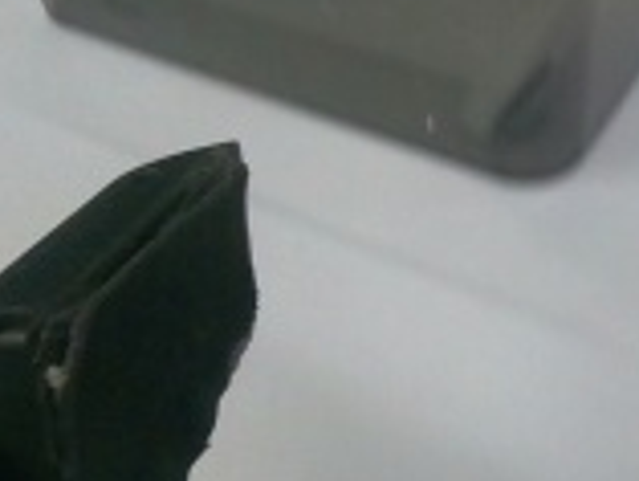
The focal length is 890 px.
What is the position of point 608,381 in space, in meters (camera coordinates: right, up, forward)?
(0.071, -0.035, 0.214)

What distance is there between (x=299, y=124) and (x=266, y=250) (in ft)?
0.183

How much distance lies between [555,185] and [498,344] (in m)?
0.062

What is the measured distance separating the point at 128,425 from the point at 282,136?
22.6 cm

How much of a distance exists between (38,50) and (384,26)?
0.153m

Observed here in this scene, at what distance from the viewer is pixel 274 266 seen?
25.8 cm

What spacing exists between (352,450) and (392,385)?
0.063 feet

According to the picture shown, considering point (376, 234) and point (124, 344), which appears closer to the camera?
point (124, 344)

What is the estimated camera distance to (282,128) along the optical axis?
11.81 inches

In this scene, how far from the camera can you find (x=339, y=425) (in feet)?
0.722

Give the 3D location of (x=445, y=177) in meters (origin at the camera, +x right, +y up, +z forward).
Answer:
(0.039, 0.019, 0.273)

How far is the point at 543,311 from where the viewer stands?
0.232m

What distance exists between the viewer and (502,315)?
23.4cm

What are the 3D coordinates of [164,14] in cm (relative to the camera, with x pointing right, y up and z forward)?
(-5.1, 7.7, 31.5)

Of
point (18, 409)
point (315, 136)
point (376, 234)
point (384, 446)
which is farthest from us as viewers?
point (315, 136)

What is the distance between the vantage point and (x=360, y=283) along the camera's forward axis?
0.249 metres

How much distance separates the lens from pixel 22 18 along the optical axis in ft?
1.211

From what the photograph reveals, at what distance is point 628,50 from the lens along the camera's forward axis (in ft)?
0.885

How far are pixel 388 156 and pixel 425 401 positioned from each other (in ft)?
0.298

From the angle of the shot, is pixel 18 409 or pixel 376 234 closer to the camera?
pixel 18 409

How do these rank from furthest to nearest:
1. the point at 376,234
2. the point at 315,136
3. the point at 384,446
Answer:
the point at 315,136
the point at 376,234
the point at 384,446

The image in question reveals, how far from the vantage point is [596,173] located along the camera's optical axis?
264 millimetres
